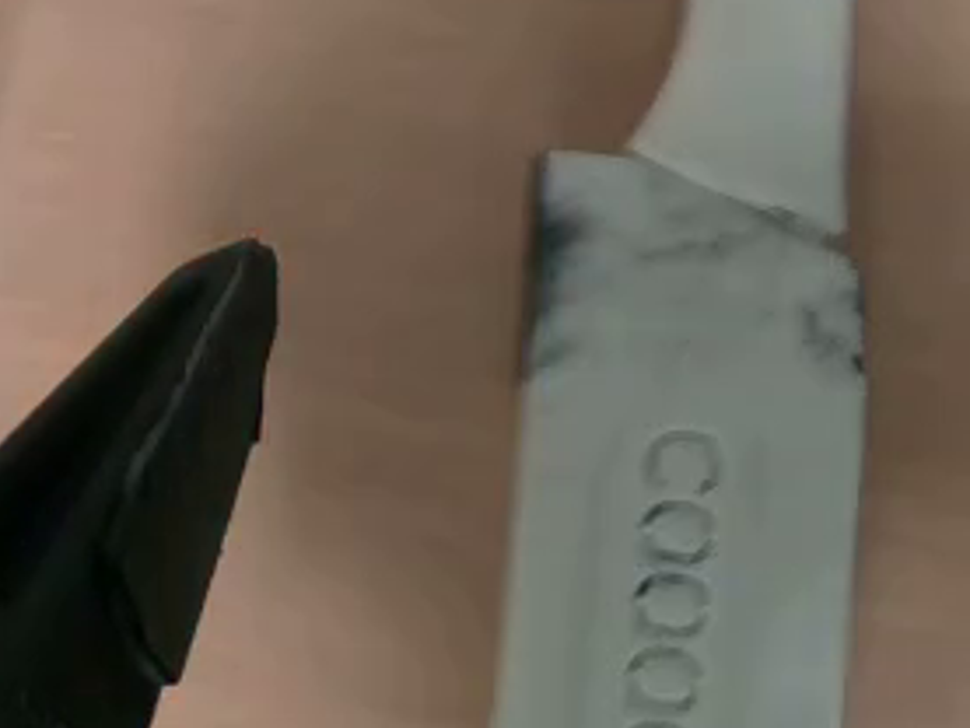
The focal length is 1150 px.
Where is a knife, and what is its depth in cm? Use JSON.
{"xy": [677, 624], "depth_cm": 13.1}
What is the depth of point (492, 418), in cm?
15.8
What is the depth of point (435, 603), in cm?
15.4
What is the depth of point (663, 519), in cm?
13.2
